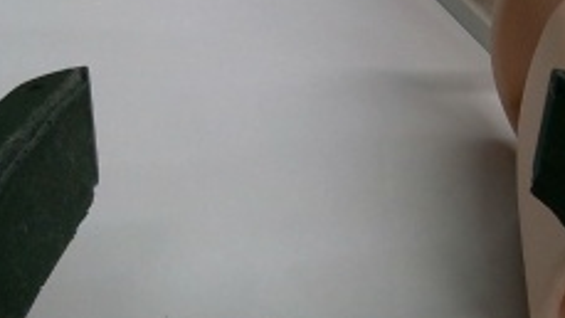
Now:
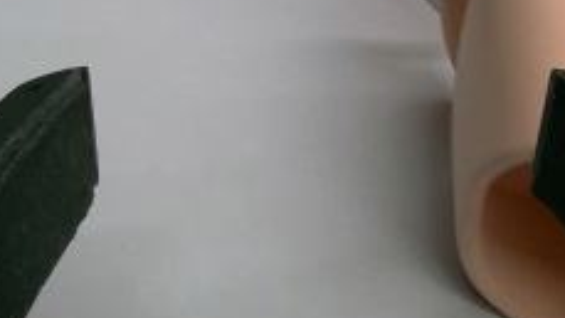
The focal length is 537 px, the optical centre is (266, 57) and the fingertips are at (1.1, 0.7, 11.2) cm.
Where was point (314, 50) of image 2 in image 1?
[347, 81]
